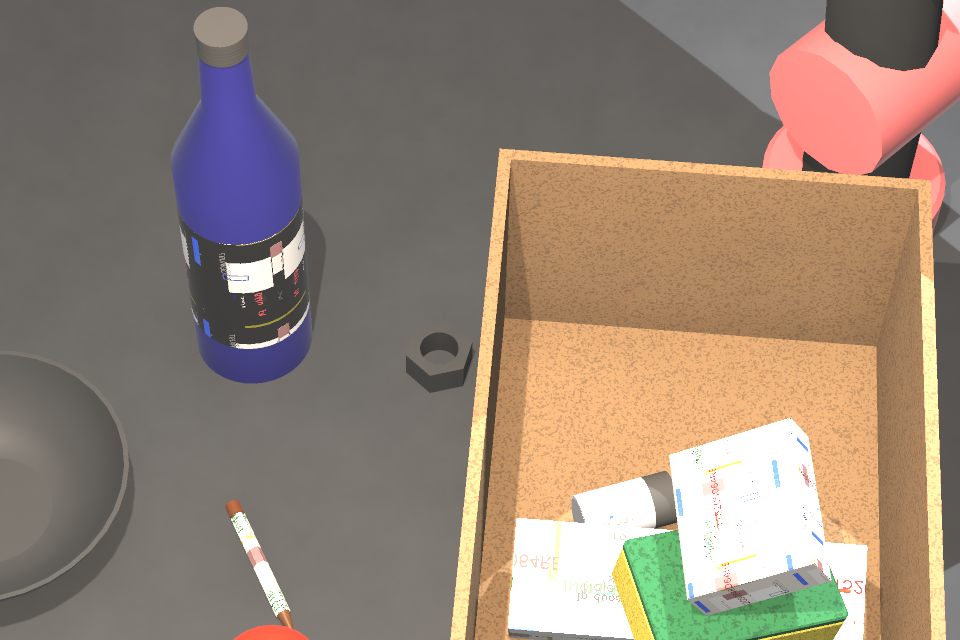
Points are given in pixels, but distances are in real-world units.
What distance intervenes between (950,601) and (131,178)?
0.62m

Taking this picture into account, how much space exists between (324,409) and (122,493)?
157mm

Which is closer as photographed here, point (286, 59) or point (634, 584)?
point (634, 584)

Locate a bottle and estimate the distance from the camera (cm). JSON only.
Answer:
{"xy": [241, 215], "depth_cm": 140.1}

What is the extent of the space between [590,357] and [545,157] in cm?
17.4

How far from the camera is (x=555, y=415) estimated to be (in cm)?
153.3

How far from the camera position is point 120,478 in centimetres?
145.3

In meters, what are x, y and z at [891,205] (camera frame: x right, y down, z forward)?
(0.249, -0.069, 1.445)

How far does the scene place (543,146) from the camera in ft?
5.46

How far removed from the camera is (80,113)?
5.494 ft

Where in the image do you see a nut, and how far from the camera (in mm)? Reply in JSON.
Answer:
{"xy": [439, 341], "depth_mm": 1556}

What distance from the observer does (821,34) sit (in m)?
1.49

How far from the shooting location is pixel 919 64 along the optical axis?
1482 mm

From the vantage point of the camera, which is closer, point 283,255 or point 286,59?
point 283,255

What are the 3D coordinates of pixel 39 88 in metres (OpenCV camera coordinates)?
(-0.311, -0.164, 1.687)

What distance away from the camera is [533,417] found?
1.53 meters

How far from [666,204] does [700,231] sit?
0.111ft

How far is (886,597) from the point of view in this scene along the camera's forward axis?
1434 millimetres

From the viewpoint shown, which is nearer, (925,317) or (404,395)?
(925,317)
